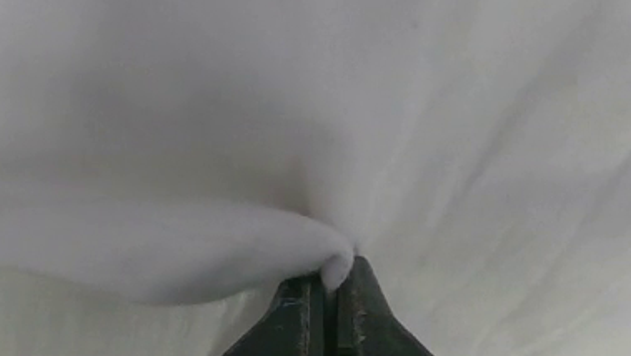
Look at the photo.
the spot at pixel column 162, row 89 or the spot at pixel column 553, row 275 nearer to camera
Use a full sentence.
Measured from the camera, the closer of the spot at pixel column 162, row 89 and the spot at pixel column 553, row 275 is the spot at pixel column 162, row 89.

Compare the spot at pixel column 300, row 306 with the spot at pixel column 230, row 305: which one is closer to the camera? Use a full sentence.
In the comparison between the spot at pixel column 300, row 306 and the spot at pixel column 230, row 305, the closer to the camera is the spot at pixel column 300, row 306.

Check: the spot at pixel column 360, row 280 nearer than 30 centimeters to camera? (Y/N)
Y

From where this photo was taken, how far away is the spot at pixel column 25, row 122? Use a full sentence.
In camera coordinates, the spot at pixel column 25, row 122 has a depth of 12.5 centimeters.

